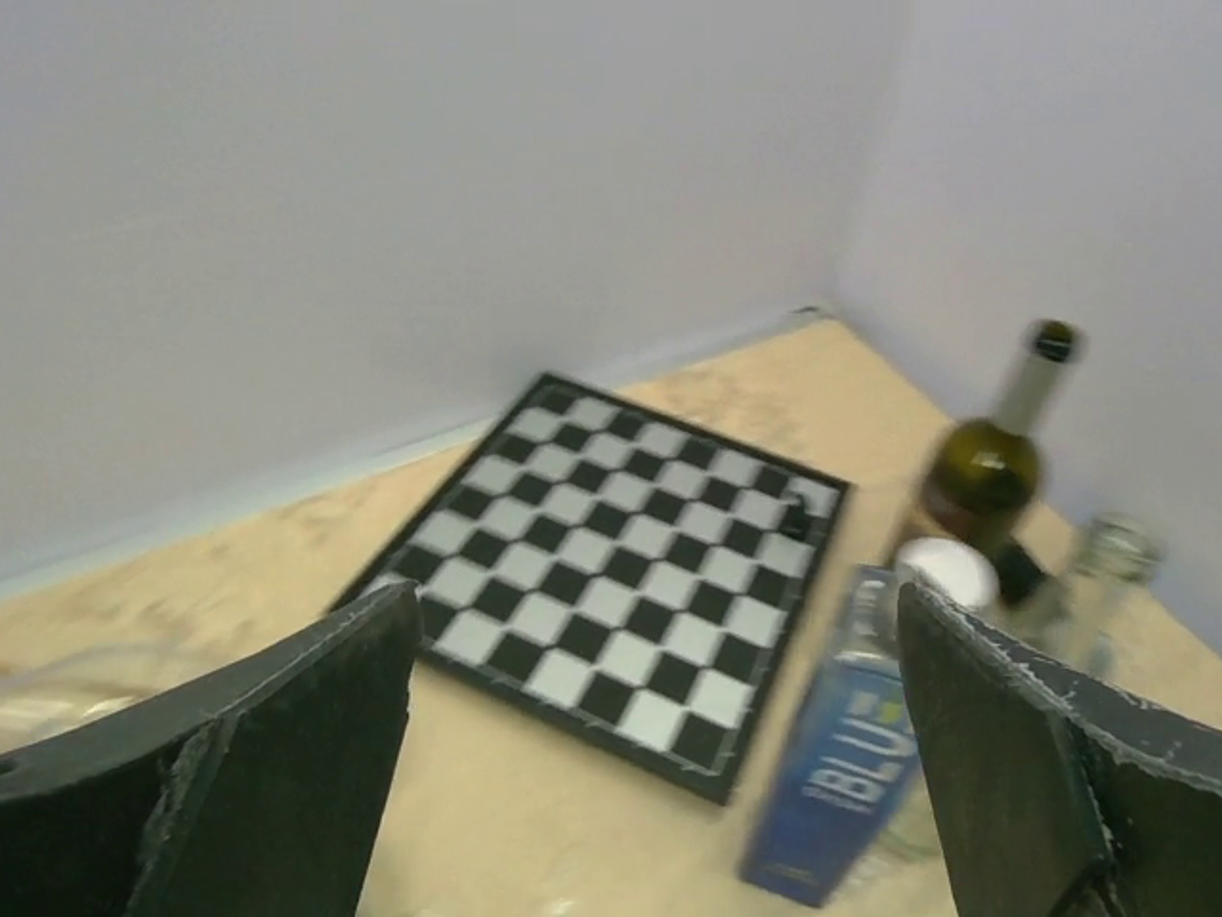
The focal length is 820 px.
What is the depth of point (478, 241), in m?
0.665
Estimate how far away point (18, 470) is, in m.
0.569
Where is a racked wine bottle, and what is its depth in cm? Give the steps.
Position in the image: (984, 472)
Endpoints: (957, 425), (1043, 471)
Span in the image = √((1043 - 957)² + (471 - 425)²) = 98 px
Actual span ≈ 6.1 cm
Distance = focal length · actual span / span in the image = 820 · 6.1 / 98 = 51.0 cm
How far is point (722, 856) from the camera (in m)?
0.527
